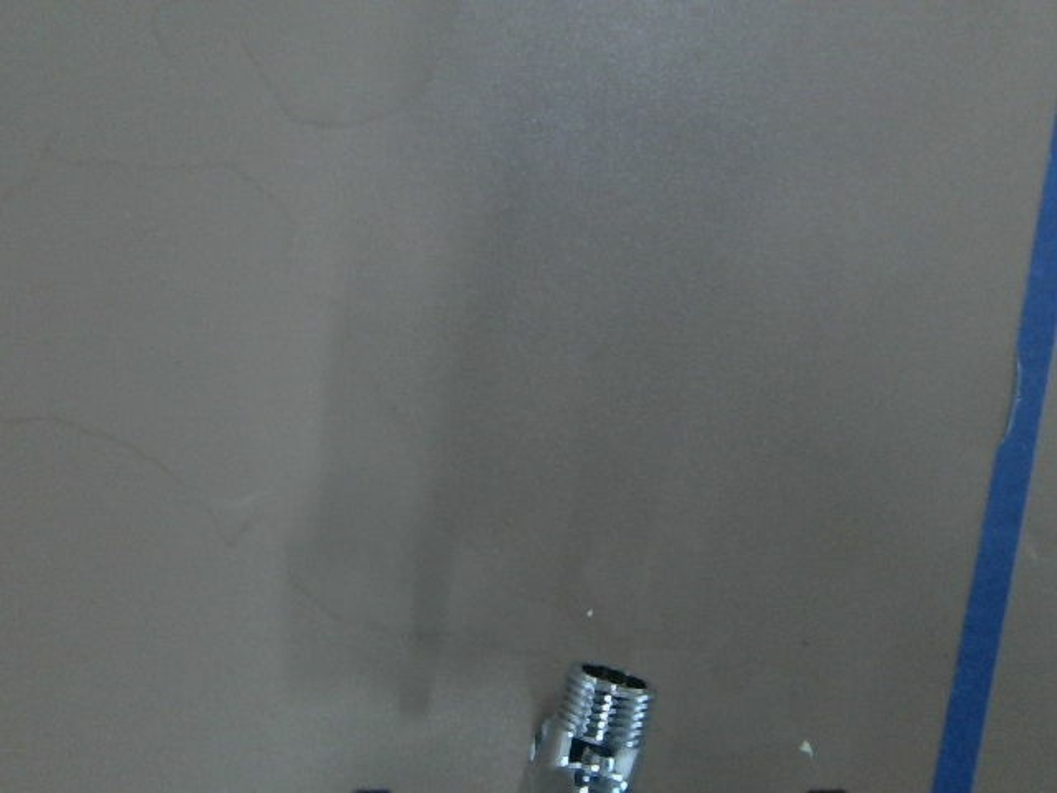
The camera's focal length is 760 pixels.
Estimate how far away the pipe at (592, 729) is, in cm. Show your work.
Real size ≈ 2.2 cm
Endpoints: (548, 717), (641, 744)
Size in the image = √((641 - 548)² + (744 - 717)²) = 97 px
Distance from the camera = focal length · real size / size in the image = 760 · 2.2 / 97 = 17.2 cm
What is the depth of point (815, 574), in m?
0.198
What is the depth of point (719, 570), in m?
0.198
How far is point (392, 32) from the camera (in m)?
0.207
